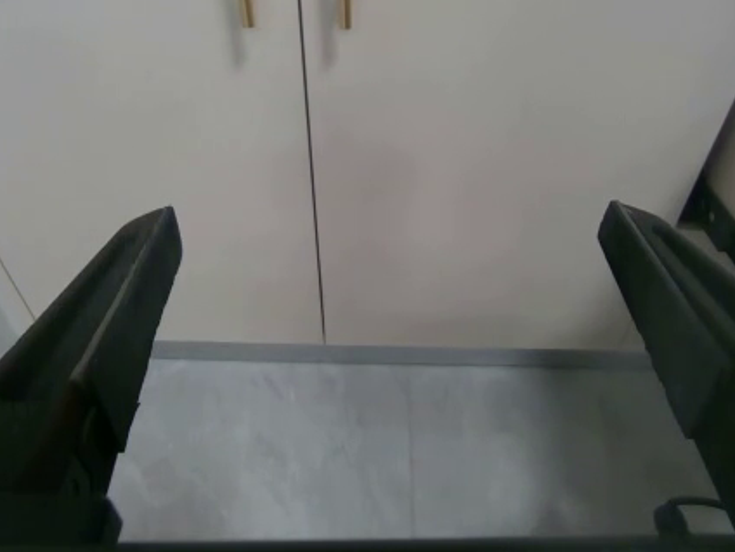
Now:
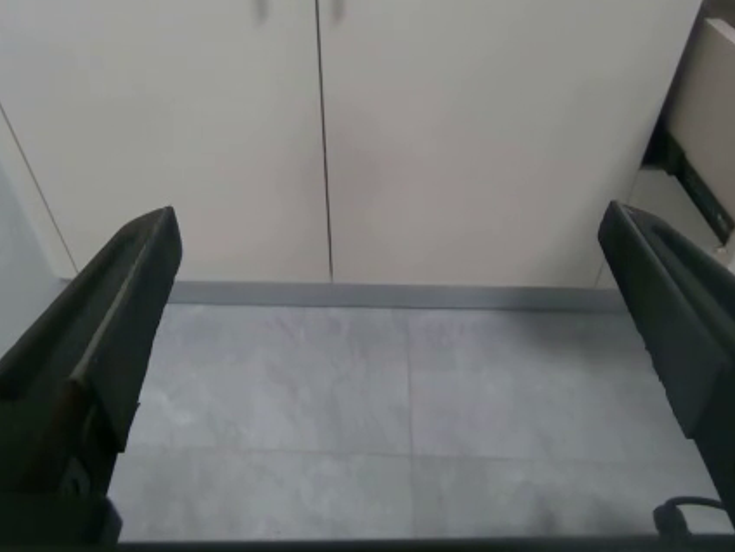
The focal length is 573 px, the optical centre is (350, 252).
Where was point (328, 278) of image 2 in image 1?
[320, 340]
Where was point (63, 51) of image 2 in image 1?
[7, 99]
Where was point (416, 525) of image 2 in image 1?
out of view
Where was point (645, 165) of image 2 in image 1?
[686, 222]
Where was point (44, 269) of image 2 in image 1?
[3, 330]
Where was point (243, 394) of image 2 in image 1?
[226, 468]
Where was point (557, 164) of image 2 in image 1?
[581, 222]
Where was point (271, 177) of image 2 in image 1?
[254, 235]
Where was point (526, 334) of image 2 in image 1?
[540, 394]
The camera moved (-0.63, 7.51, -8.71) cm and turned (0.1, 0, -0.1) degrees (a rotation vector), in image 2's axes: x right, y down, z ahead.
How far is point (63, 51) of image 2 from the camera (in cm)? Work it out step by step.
Same point in image 1: (7, 99)
Lens distortion: small
Without the rotation = (7, 99) rotated by (-0.1, 0, 0.1) degrees = (7, 99)
Shift in x = 7 − 63 = -56 px
Pixels from centre = 7 − 350 = -343 px
Depth = (focal length × move right − pixels from centre × move ahead) ÷ shift = (573 × (-0.63) − (-343) × (-8.71)) ÷ (-56) = (-360.99 − 2987.53) ÷ (-56) = -3348.52 ÷ (-56) = 59.8 cm
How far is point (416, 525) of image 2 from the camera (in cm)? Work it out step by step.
Same point in image 1: out of view, so can't triangulate
Depth by eye ≈ 69.4 cm
